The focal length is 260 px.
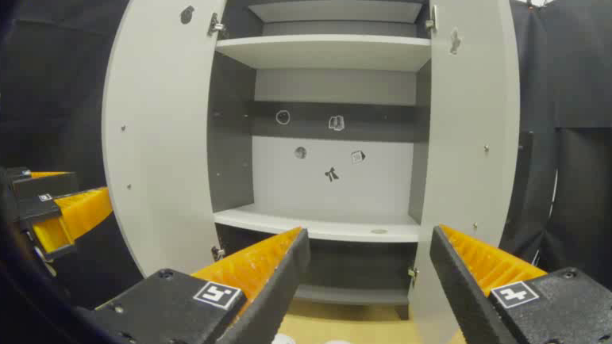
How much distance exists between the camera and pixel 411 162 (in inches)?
23.39

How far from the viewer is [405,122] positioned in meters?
0.575

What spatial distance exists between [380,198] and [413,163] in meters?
0.132

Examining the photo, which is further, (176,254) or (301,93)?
(301,93)

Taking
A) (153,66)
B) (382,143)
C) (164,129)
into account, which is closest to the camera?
(153,66)

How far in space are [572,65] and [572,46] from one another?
0.359 feet

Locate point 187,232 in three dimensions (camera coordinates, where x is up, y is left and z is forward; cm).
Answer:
(-13.4, 22.5, 42.9)

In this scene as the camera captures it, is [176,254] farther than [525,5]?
No

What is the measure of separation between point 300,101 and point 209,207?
361 mm

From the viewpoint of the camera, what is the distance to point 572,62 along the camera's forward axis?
19.83 inches

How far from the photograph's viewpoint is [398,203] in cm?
62.8

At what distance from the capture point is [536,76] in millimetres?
602

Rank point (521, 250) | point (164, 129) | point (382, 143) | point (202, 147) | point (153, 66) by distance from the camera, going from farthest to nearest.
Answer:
point (521, 250) → point (382, 143) → point (202, 147) → point (164, 129) → point (153, 66)

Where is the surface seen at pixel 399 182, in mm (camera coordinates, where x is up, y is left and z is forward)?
(-35, -234, 614)

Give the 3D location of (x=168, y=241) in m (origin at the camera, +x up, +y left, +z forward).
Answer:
(-0.142, 0.241, 0.377)

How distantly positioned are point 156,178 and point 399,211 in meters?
0.563

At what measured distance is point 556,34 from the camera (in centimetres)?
49.6

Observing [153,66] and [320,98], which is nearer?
[153,66]

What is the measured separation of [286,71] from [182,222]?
478 mm

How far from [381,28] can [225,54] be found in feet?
1.321

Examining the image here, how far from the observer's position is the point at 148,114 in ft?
1.036

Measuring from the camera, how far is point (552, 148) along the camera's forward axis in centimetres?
64.9

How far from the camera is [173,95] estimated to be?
0.365 metres
